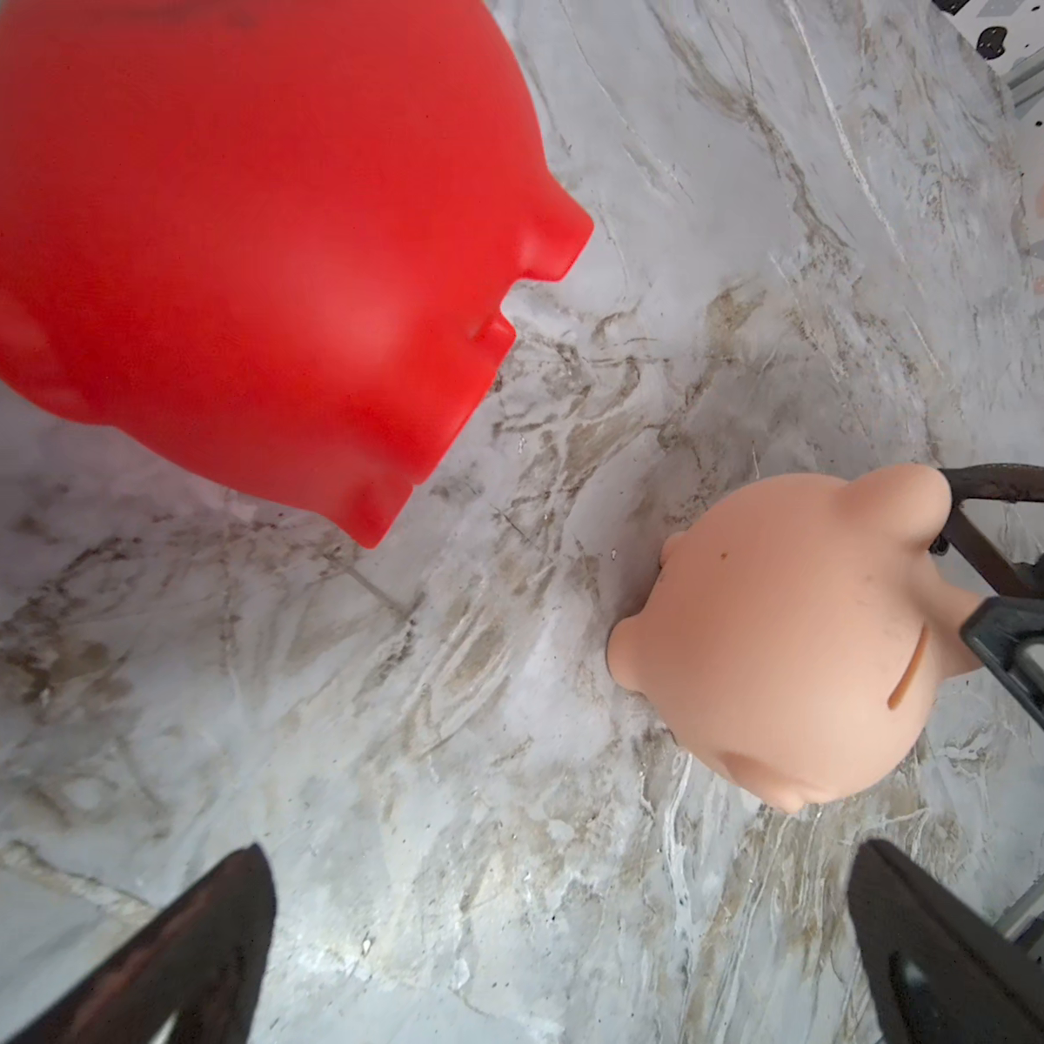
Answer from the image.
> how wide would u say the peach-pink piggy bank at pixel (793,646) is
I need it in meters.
~0.117 m.
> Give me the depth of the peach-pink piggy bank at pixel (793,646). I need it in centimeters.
~18.0 cm.
